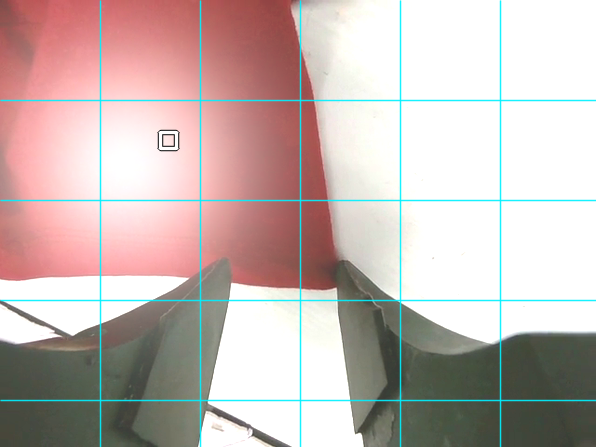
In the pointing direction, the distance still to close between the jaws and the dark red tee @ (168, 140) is 2.4 cm.
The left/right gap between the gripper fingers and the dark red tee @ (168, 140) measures 4.0 cm left.
